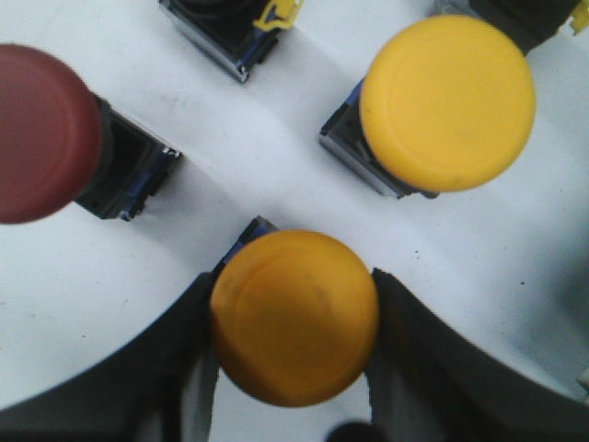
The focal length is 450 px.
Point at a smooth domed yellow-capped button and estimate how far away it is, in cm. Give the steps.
Position in the image: (294, 316)
Opposite edges: (272, 404), (313, 231)
Size in pixels = sqrt((313 - 272)^2 + (404 - 231)^2) = 178 px
Actual size ≈ 3.9 cm
Depth = focal length * actual size / size in pixels = 450 * 3.9 / 178 = 9.9 cm
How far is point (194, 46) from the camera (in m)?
0.170
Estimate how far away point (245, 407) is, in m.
0.172
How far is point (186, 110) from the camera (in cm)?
17.0
